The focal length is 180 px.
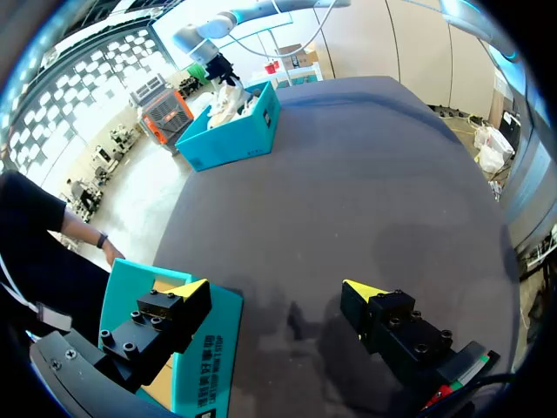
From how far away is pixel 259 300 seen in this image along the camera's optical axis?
307 mm

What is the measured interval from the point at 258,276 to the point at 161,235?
1.957 meters

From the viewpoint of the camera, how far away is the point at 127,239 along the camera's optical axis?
6.897 feet

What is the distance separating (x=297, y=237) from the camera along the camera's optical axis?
1.170ft

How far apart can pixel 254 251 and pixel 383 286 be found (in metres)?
0.255

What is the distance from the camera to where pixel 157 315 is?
61 millimetres

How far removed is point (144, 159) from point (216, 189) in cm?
490.5

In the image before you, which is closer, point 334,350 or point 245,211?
point 334,350

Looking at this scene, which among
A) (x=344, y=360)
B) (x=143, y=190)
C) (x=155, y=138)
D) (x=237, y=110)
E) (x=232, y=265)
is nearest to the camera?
(x=344, y=360)

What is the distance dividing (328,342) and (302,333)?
4.6cm

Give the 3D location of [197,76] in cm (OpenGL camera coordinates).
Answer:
(-301.5, 520.8, -506.6)

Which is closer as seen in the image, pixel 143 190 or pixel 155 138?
pixel 155 138

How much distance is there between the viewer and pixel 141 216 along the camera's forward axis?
2266mm

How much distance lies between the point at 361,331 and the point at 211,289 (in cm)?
22.5

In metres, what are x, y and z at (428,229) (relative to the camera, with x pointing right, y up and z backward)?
(0.291, -0.031, -0.263)

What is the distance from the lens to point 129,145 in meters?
5.346

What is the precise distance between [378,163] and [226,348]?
0.504m

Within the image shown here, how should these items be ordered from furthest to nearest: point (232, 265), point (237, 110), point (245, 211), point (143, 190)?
1. point (143, 190)
2. point (237, 110)
3. point (245, 211)
4. point (232, 265)

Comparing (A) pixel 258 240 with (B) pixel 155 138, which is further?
(B) pixel 155 138

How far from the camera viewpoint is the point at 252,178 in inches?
19.62

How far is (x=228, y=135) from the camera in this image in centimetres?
49.3

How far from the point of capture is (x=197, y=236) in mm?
448

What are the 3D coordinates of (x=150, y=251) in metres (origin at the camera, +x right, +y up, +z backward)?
(-1.442, -0.433, -1.729)
